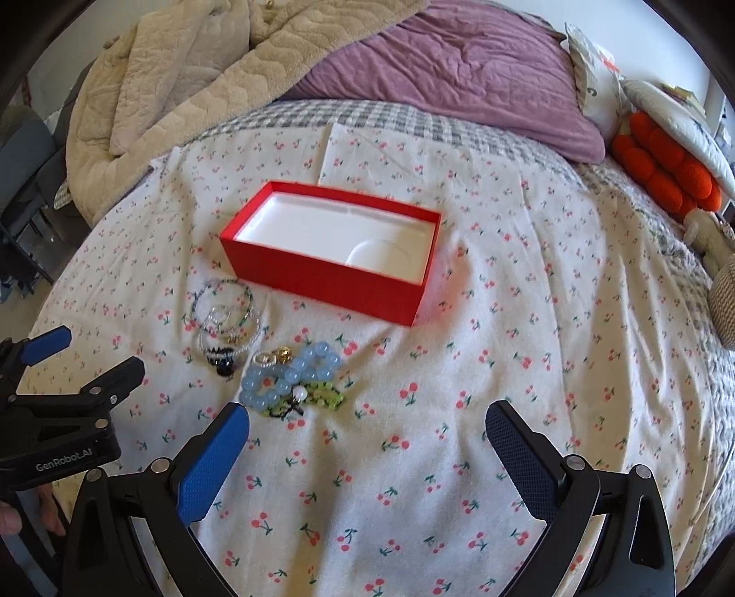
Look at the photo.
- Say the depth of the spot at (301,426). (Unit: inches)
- Its depth is about 7.6 inches.
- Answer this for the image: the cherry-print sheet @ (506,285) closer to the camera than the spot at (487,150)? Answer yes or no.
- Yes.
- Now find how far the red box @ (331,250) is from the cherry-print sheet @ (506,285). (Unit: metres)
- Around 0.173 metres, point to point.
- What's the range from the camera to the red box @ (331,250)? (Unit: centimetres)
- Somewhere near 23.6 centimetres.
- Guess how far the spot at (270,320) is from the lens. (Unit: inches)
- About 9.1 inches.
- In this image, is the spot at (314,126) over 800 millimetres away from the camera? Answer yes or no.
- No.
